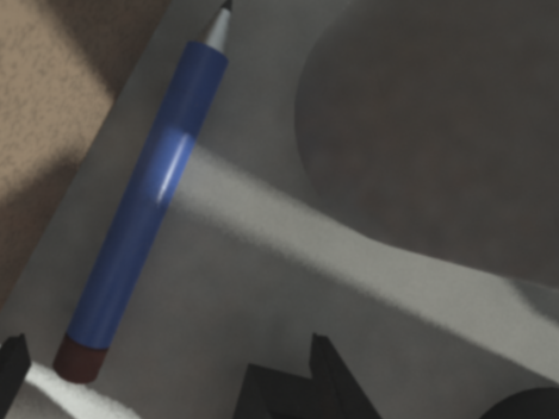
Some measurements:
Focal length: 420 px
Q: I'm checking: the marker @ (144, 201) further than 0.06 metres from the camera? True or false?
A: true
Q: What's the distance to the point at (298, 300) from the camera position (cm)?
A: approximately 11.7 centimetres
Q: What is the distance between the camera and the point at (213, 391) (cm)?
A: approximately 11.2 centimetres
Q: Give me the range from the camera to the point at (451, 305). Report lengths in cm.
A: approximately 12.7 centimetres
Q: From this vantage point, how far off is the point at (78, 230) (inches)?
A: approximately 4.0 inches
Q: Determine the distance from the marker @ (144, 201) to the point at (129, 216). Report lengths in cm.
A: approximately 0.5 centimetres
